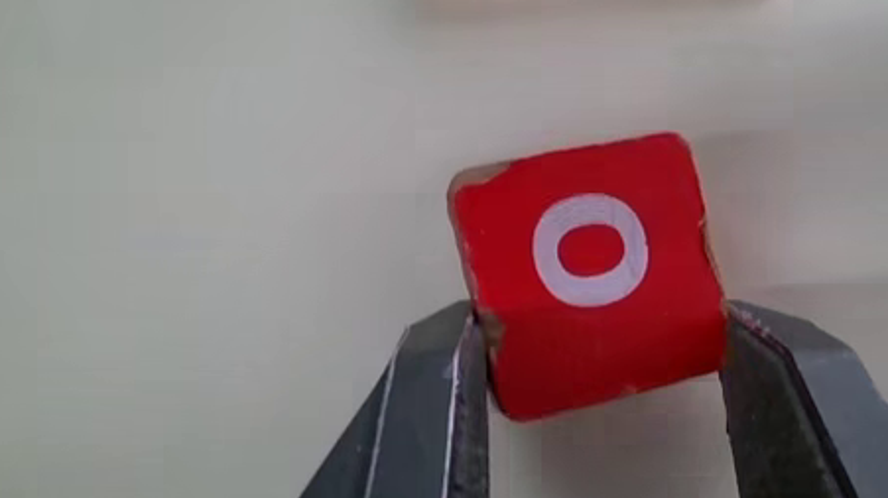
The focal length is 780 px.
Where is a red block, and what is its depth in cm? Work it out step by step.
Location: (583, 243)
Opposite edges: (563, 151), (622, 394)
Size in pixels = √((622 - 563)² + (394 - 151)²) = 250 px
Physical size ≈ 3.1 cm
Depth = focal length · physical size / size in pixels = 780 · 3.1 / 250 = 9.7 cm
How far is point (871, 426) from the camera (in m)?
0.07
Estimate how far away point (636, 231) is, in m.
0.10
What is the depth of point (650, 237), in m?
0.10
